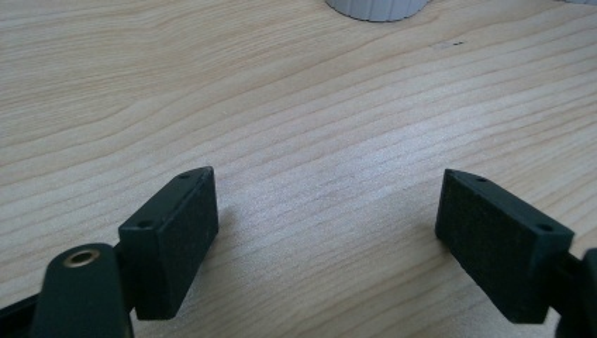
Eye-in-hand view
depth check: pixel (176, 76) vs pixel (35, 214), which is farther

Pixel (176, 76).

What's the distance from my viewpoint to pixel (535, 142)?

Roughly 128 millimetres.

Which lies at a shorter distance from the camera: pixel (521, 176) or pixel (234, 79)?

Pixel (521, 176).

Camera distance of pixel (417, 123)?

Roughly 136 millimetres.

